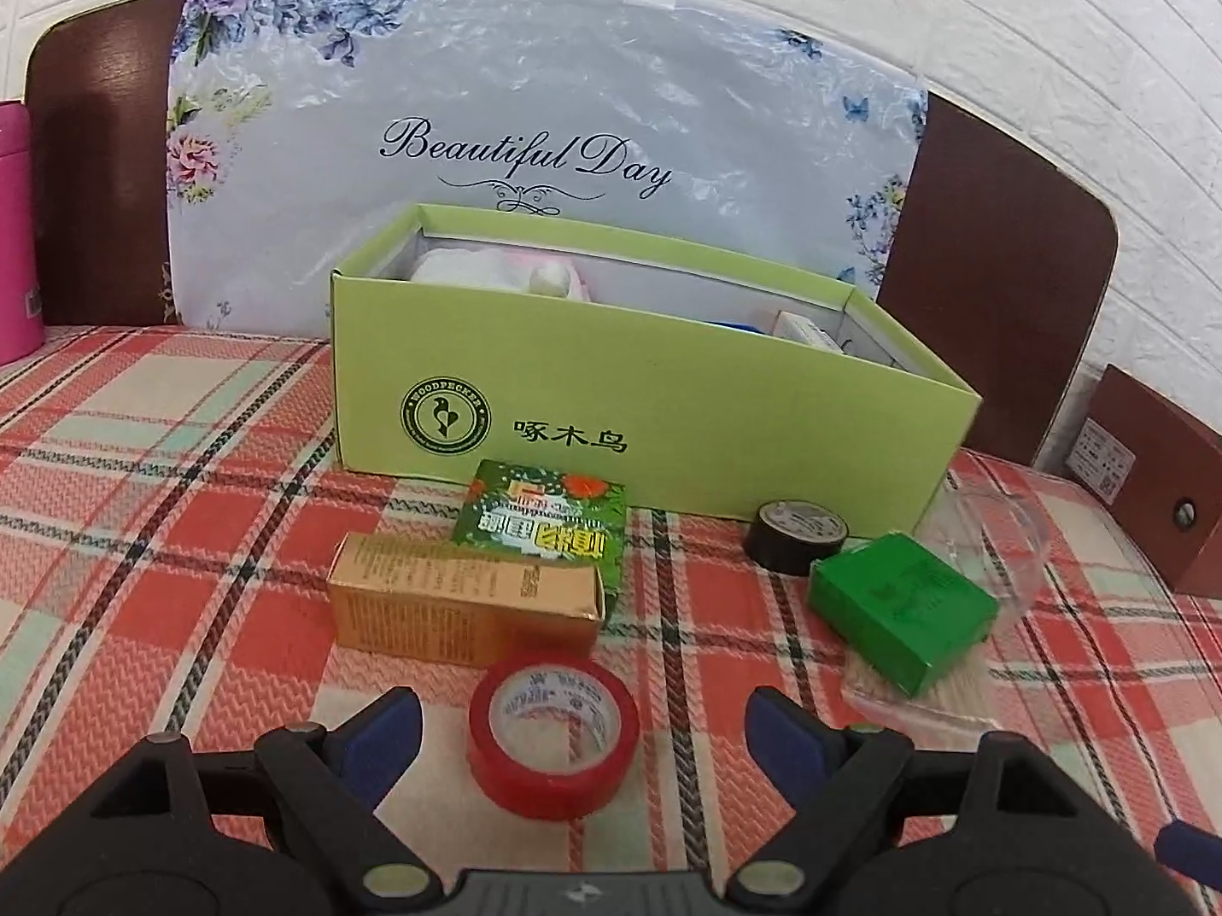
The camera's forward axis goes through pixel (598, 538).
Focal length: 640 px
Relative to the camera, where is the red tape roll? Axes are x right, y down, z forward; units are mm. (-12, 42, 180)
